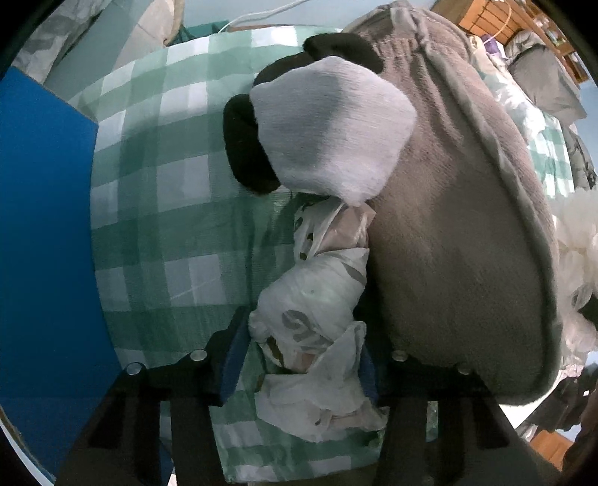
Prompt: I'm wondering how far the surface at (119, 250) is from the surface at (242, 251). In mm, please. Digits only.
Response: 70

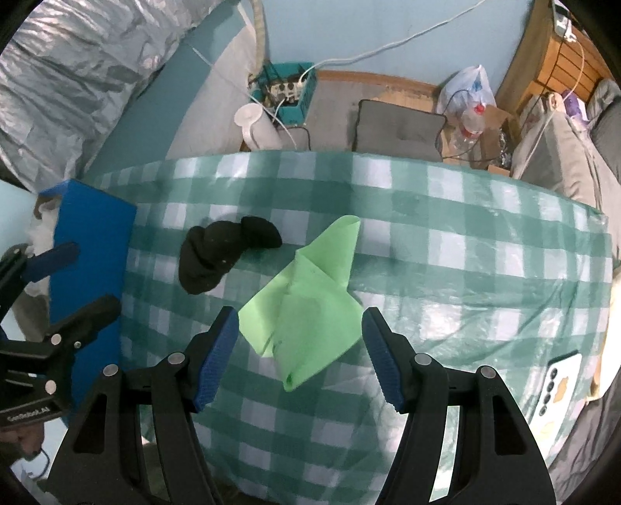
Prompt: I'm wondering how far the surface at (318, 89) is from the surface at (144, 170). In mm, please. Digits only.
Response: 1092

